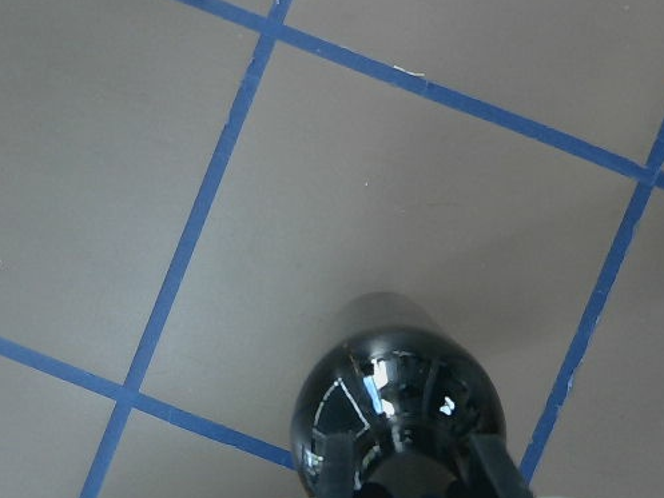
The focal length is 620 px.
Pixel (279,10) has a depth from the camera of 36.9 centimeters.
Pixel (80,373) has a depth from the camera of 38.4 centimeters.
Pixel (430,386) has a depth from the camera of 20.2 centimeters.
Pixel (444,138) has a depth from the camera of 36.4 centimeters.
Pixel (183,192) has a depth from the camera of 37.7 centimeters.
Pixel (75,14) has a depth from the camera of 37.9 centimeters.
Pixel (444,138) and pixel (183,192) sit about 15.9 centimeters from each other.
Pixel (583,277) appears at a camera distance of 35.9 centimeters.
